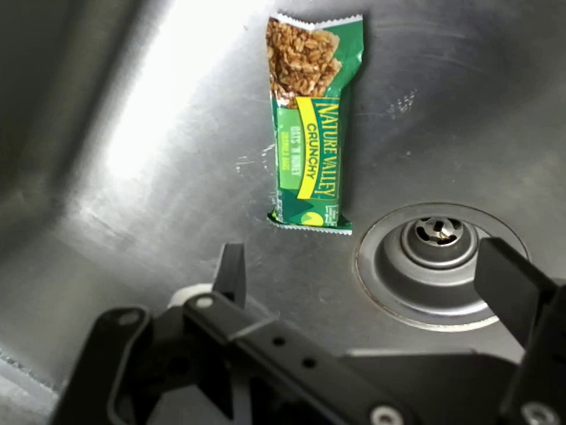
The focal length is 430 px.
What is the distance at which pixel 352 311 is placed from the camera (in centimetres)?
35.4

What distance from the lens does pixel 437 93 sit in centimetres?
23.4

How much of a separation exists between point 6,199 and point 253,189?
0.18 m

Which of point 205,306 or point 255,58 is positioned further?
point 255,58

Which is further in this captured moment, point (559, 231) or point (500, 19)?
point (559, 231)

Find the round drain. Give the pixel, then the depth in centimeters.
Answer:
(438,265), 33.9 centimeters

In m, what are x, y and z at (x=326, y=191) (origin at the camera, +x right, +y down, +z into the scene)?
(0.027, -0.013, 0.264)

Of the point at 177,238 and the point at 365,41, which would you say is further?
the point at 177,238

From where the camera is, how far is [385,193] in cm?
28.1

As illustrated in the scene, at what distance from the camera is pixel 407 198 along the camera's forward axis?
0.28 m

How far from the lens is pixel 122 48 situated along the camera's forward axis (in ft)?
0.85

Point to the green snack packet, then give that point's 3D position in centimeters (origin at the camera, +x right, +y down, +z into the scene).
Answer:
[309,154], at (1.6, -3.4, 25.1)

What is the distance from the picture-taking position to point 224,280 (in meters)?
0.13

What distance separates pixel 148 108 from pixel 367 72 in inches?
5.74

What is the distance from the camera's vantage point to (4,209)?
12.13 inches

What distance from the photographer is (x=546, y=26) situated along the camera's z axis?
0.20 meters

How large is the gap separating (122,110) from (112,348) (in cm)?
23.0

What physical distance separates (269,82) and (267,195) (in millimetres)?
83

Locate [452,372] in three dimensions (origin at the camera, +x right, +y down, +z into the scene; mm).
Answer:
(35, 33, 90)
